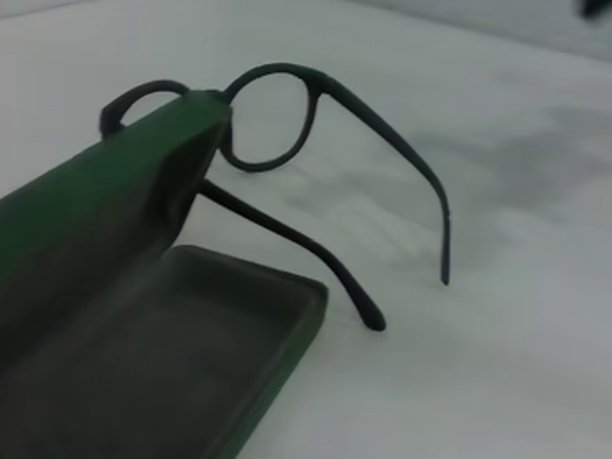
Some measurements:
**Question:** Estimate the distance between the camera and pixel <336, 199>. In inches, please.
**Answer:** about 19.5 in

**Question:** is the camera less than 11 in away from pixel <435, 232>
True or false?
**Answer:** false

**Question:** Can you tell how far pixel <459, 305> is from the camera? In inches, please.
**Answer:** about 16.3 in

**Question:** please estimate depth for pixel <474, 148>
In inches, please.
**Answer:** about 23.7 in

